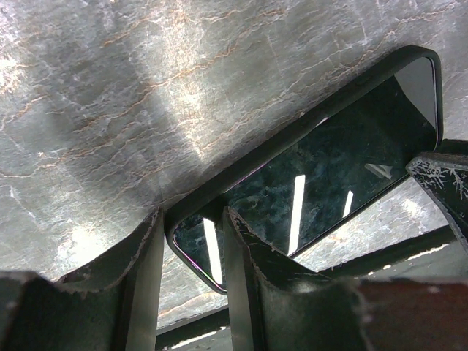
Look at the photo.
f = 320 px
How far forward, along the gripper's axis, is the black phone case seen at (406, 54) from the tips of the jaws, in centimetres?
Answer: About 5.2 centimetres.
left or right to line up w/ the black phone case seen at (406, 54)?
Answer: That's right.
